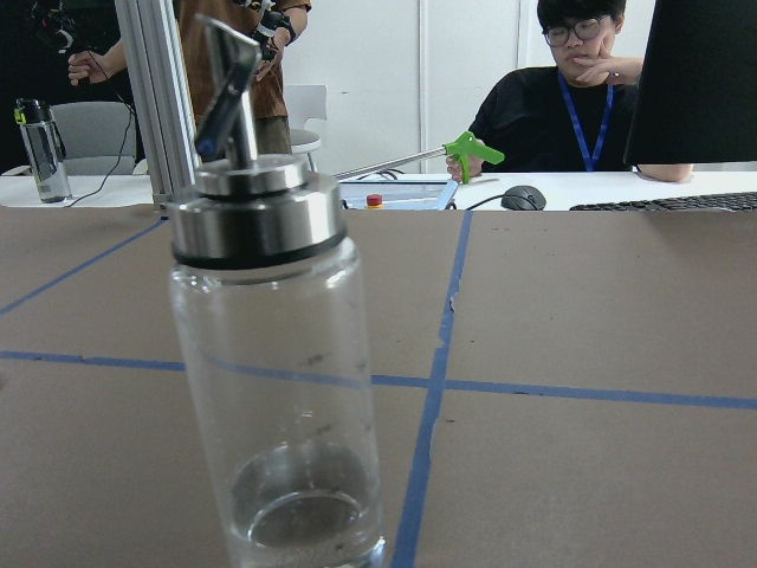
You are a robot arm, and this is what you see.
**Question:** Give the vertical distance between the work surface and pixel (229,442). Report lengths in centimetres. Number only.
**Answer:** 9.4

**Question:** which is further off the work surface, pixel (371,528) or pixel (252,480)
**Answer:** pixel (252,480)

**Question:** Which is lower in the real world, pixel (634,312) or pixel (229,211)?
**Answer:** pixel (634,312)

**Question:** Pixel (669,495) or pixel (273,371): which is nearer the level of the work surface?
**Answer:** pixel (669,495)

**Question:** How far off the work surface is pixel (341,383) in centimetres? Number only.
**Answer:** 11.2

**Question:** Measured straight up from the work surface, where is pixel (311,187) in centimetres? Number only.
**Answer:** 16.8

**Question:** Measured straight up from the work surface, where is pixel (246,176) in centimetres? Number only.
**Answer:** 17.3

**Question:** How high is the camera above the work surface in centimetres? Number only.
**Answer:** 20.2

